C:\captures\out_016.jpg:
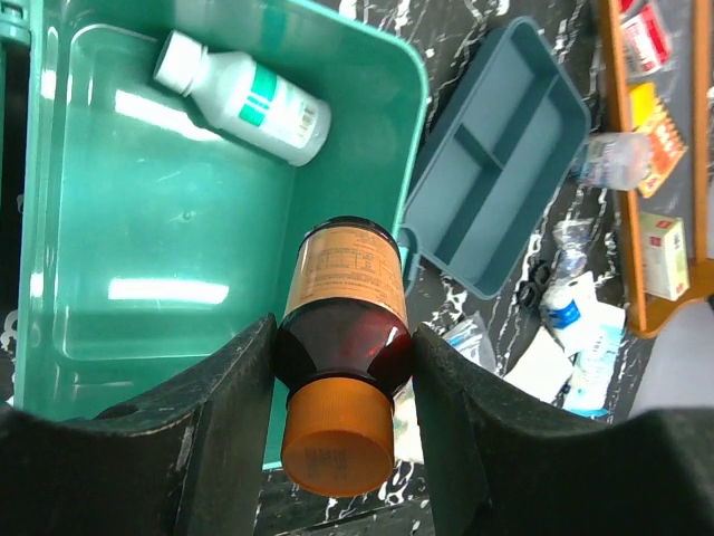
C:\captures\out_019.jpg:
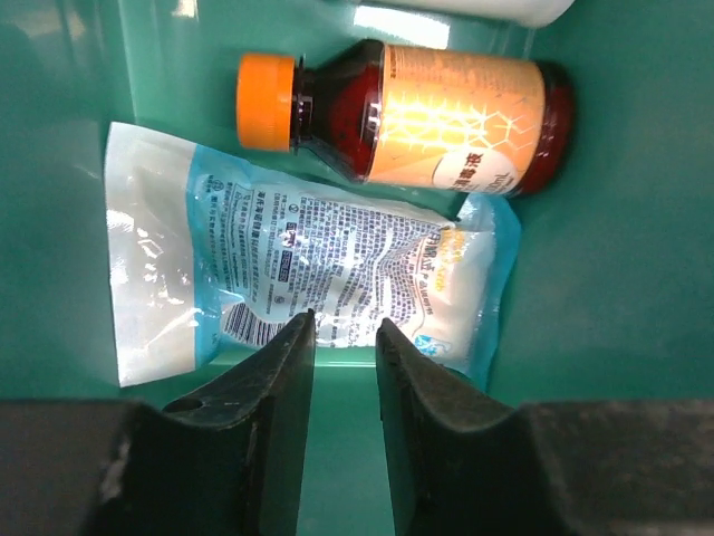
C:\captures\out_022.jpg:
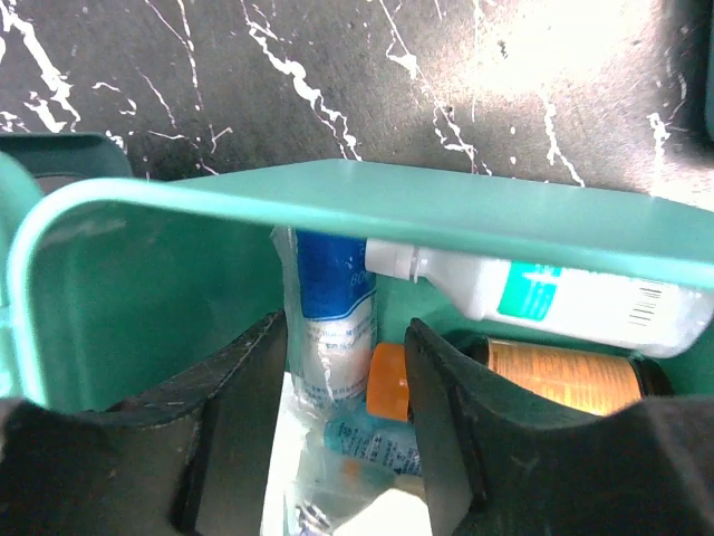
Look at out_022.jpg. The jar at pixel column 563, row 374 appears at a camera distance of 14.4 centimetres.
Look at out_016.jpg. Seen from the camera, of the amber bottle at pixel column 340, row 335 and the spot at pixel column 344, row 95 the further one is the spot at pixel column 344, row 95.
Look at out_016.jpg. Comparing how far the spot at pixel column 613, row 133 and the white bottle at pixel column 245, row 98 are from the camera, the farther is the spot at pixel column 613, row 133.
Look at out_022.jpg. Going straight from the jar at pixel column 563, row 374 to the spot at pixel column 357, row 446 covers 7.7 centimetres.
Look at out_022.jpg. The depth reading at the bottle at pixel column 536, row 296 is 12.8 centimetres.
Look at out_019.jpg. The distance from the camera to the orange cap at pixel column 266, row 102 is 12.6 centimetres.
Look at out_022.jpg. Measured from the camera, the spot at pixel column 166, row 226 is 10.3 centimetres away.
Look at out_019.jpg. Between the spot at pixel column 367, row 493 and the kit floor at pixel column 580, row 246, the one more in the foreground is the kit floor at pixel column 580, row 246.
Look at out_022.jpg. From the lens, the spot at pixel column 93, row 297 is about 8.6 centimetres away.
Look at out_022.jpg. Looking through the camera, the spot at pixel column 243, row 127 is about 18.3 centimetres away.
